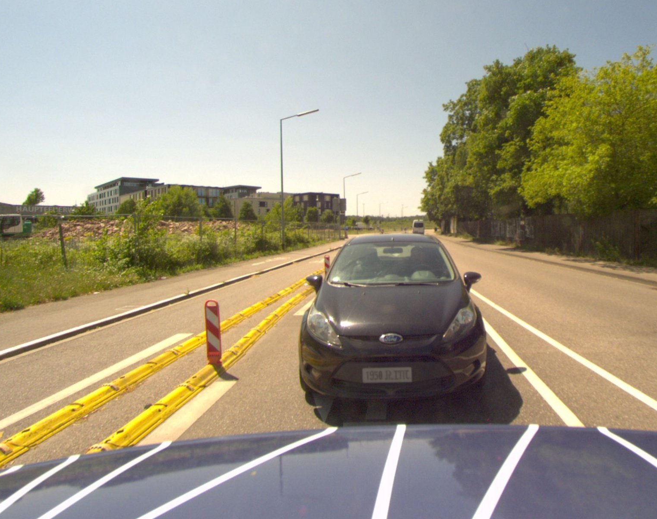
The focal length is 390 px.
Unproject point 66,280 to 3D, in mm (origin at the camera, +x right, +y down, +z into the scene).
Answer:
(-6593, 485, 11814)

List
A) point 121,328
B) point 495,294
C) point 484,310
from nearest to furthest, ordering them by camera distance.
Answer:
point 484,310 < point 121,328 < point 495,294

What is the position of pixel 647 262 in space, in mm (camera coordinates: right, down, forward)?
(11538, 165, 12267)

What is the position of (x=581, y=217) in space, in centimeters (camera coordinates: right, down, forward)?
(1175, -187, 1613)

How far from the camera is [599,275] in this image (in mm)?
11642

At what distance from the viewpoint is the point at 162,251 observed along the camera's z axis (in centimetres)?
1434

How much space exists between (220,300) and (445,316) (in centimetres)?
789

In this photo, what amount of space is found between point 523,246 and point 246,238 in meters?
16.7

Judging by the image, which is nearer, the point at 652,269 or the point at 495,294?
the point at 495,294

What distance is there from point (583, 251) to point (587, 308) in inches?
460

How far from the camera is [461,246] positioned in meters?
29.2

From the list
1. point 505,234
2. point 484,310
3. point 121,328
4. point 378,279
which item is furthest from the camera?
point 505,234

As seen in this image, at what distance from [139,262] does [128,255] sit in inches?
14.0

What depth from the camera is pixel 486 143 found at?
22.2m

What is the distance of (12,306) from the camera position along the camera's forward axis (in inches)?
346

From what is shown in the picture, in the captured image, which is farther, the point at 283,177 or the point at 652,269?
the point at 283,177

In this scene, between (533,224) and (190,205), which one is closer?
(533,224)

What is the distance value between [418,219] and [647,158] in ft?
169

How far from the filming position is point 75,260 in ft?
48.5

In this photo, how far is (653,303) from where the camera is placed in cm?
757

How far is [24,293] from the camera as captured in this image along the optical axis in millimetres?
11007

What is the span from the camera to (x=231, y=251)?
19446 mm

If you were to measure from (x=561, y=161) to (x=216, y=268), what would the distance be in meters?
15.2
